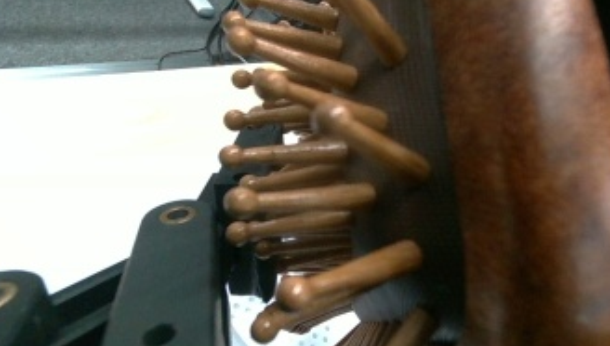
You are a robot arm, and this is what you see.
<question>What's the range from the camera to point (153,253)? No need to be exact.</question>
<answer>The depth is 0.07 m.</answer>
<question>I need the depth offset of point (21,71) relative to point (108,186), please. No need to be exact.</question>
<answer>0.81 m behind.</answer>
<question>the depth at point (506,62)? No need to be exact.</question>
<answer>Estimated at 0.05 m.</answer>
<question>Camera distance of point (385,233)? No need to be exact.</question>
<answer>Maybe 0.08 m.</answer>
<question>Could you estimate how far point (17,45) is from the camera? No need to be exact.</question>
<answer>It's roughly 1.14 m from the lens.</answer>
